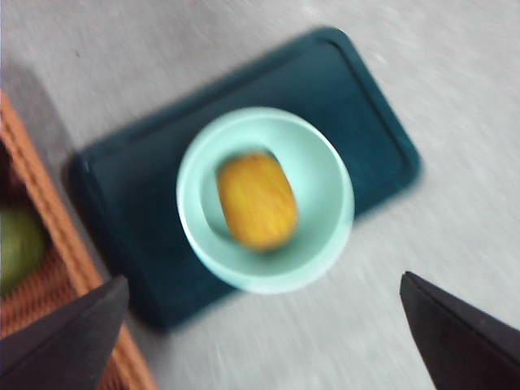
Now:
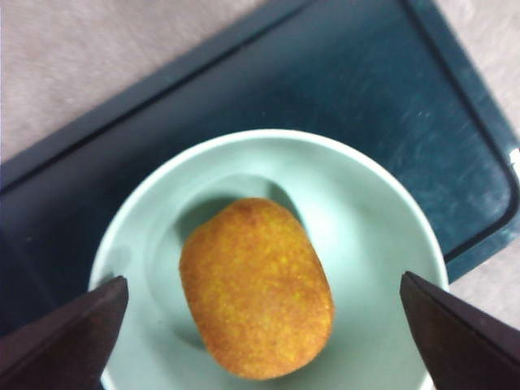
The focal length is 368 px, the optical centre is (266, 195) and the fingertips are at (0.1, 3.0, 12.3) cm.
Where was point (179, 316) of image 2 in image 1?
[216, 217]
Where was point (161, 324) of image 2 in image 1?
[206, 220]
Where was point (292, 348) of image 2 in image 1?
[275, 225]
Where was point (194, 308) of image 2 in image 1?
[226, 205]
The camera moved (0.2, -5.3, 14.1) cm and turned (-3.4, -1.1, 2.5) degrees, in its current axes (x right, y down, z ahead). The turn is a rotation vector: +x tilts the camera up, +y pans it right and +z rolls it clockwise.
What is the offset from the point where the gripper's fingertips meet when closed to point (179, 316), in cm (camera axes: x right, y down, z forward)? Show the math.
In image 1: (216, 217)
Lens distortion: small
With the camera's turn undone = (216, 217) rotated by (3.4, 1.1, -2.5) degrees = (224, 197)
Disparity in y = 197 − 316 = -119 px
Pixels from centre = 197 − 195 = 2 px
Depth = (focal length × move down − pixels from centre × move ahead) / disparity = (368 × (-5.3) − 2 × 14.1) / (-119) = (-1950.4 − 28.2) / (-119) = -1978.6 / (-119) = 16.6 cm
Right of the camera = (x − centre x) × depth / focal length = (179 − 266) × 16.6 / 368 = -3.9 cm
Down from the camera = (y − centre y) × depth / focal length = (316 − 195) × 16.6 / 368 = 5.5 cm
Offset = (right, down, depth) − fingertips = (-3.9, 5.5, 16.6) − (0.1, 3.0, 12.3) = (-4.0, 2.5, 4.3) cm
Between the fingers? no
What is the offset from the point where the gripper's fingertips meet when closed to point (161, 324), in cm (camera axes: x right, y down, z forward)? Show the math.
In image 1: (206, 220)
Lens distortion: small
With the camera's turn undone = (206, 220) rotated by (3.4, 1.1, -2.5) degrees = (214, 201)
Disparity in y = 201 − 324 = -123 px
Pixels from centre = 201 − 195 = 6 px
Depth = (focal length × move down − pixels from centre × move ahead) / disparity = (368 × (-5.3) − 6 × 14.1) / (-123) = (-1950.4 − 84.6) / (-123) = -2035 / (-123) = 16.5 cm
Right of the camera = (x − centre x) × depth / focal length = (161 − 266) × 16.5 / 368 = -4.7 cm
Down from the camera = (y − centre y) × depth / focal length = (324 − 195) × 16.5 / 368 = 5.8 cm
Offset = (right, down, depth) − fingertips = (-4.7, 5.8, 16.5) − (0.1, 3.0, 12.3) = (-4.8, 2.8, 4.2) cm
Between the fingers? no
